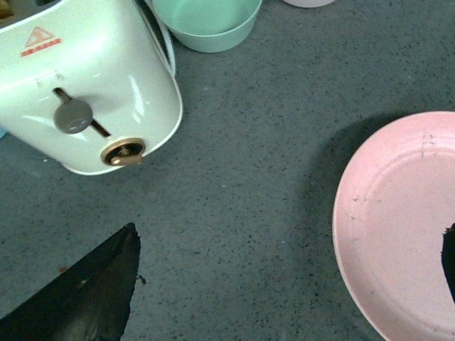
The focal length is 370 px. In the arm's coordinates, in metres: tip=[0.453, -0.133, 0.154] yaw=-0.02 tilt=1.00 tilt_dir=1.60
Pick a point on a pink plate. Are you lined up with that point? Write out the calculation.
Pink plate: at (423, 200)
Going straight down, the gripper lands at: (283, 311)
Offset right in the picture: about 0.133 m
Offset up in the picture: about 0.096 m
Picture right, in the arm's axes = (cos(yaw), sin(yaw)) = (cos(-0.02), sin(-0.02)) = (1.000, -0.020)
Picture up, in the arm's axes = (-sin(yaw), cos(yaw)) = (0.020, 1.000)
Move = offset right * picture right + offset up * picture up = 0.133 * (1.000, -0.020) + 0.096 * (0.020, 1.000) = (0.135, 0.093) m
Goal = tip + move = (0.453, -0.133) + (0.135, 0.093) = (0.588, -0.040) m
Length of the move = sqrt(0.135^2 + 0.093^2) = 0.164 m
Lined up (within 0.02 m)? 0.164 >= 0.02, so no
